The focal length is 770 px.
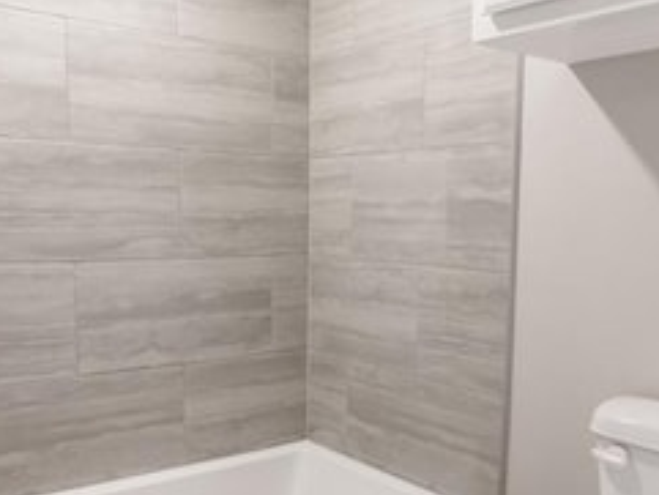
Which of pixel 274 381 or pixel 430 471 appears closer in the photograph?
pixel 430 471

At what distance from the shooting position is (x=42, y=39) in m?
2.07

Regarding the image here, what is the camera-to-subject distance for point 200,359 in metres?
2.38

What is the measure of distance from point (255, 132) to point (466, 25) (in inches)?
29.7

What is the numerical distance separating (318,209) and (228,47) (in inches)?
22.3

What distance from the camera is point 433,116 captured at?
2.12 metres

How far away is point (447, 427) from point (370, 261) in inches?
21.8

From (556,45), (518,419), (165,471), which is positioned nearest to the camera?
(556,45)

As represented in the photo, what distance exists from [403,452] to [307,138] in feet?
3.48

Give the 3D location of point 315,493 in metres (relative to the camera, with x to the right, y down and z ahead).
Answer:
(-0.04, 0.81, 2.43)

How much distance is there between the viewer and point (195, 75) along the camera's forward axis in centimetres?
233

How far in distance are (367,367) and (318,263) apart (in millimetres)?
402

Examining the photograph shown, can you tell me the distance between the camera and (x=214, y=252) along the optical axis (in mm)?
2388

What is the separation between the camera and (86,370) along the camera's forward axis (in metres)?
2.17

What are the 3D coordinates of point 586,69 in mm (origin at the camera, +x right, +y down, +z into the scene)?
(579, -392, 1735)

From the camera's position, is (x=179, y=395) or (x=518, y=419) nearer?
(x=518, y=419)

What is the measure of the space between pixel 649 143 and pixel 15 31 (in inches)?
61.6

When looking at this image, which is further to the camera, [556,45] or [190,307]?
[190,307]

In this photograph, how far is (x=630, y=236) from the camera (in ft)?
5.42

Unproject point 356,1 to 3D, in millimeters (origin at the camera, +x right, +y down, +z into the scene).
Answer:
(88, -730, 2373)

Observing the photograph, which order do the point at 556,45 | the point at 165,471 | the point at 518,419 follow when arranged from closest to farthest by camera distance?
the point at 556,45 → the point at 518,419 → the point at 165,471

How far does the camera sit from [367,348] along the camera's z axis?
234 centimetres

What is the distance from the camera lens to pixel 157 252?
2282mm
